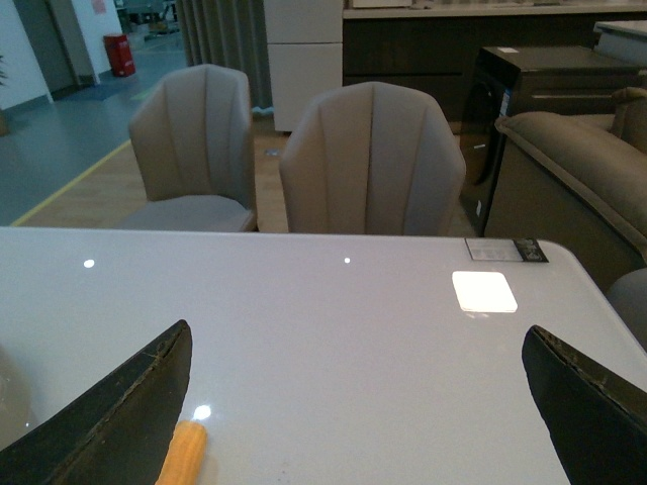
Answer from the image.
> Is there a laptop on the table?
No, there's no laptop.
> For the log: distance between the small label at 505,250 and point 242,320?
51.9 centimeters.
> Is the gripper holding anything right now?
No, there's nothing between the two dark fingers.
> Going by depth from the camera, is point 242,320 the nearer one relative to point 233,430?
Nope.
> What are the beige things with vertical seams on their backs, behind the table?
They're upholstered chairs.
